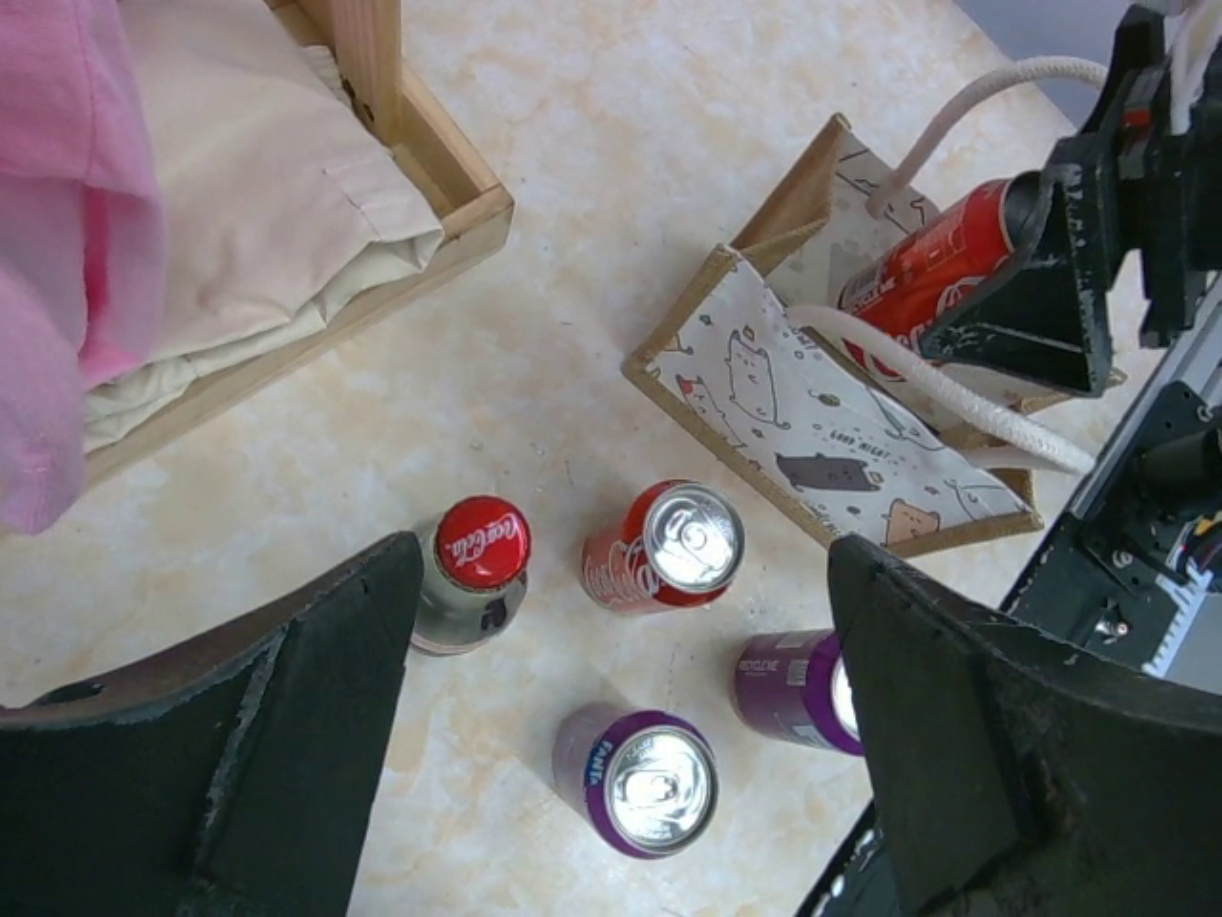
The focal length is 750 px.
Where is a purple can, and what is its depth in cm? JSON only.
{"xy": [634, 772], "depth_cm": 33.3}
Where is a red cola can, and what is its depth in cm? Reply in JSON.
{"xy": [673, 554], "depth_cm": 36.2}
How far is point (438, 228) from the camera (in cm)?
39.0
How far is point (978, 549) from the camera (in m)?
0.546
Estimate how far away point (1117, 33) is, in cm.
27.3
